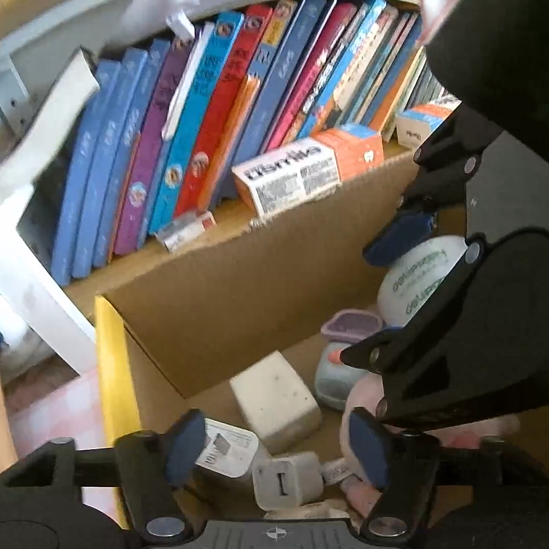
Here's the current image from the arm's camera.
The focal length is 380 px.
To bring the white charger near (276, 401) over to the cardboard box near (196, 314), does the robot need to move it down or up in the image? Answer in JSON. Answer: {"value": "up"}
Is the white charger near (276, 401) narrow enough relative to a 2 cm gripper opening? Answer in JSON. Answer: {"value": false}
